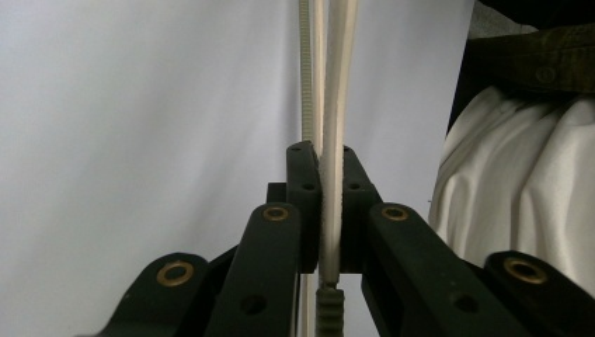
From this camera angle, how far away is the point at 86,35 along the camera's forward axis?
0.15 metres

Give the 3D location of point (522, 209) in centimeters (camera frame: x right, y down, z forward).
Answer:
(15.1, 2.8, 20.3)

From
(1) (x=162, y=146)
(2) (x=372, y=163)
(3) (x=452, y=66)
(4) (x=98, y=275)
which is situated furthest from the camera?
(3) (x=452, y=66)

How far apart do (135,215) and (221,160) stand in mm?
46

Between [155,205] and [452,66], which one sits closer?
[155,205]

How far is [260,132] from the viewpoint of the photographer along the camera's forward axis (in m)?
0.17

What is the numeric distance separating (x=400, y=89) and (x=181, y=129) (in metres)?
0.14

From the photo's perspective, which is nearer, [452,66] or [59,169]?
[59,169]

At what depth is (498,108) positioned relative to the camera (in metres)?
0.29

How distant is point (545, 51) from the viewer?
0.25 metres

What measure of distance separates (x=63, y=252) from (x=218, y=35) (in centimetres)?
13.1

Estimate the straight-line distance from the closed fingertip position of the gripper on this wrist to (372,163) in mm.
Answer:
82

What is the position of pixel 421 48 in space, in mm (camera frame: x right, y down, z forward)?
(89, -87, 218)

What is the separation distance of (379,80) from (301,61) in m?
0.06

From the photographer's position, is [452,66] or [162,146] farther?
[452,66]

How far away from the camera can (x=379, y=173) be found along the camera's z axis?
0.588 ft

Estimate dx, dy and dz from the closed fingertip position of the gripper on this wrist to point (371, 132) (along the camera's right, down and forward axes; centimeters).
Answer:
(4.0, -1.7, 7.8)

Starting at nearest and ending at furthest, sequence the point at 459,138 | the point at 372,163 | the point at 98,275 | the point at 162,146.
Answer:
the point at 98,275 → the point at 162,146 → the point at 372,163 → the point at 459,138

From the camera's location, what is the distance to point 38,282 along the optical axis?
0.12 metres

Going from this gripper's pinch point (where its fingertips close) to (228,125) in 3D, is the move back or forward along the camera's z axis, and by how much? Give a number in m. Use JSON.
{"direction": "forward", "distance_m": 0.053}

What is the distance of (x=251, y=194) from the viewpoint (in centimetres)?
15.4

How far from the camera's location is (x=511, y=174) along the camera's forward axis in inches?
8.89

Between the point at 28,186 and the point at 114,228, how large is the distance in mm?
39

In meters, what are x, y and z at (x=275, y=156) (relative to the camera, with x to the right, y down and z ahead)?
(-0.012, -0.007, 0.164)

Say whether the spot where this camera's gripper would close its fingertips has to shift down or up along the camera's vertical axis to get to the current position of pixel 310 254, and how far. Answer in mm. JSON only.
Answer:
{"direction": "down", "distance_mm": 29}

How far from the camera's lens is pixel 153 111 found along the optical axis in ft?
0.50

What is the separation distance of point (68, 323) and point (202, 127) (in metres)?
0.10
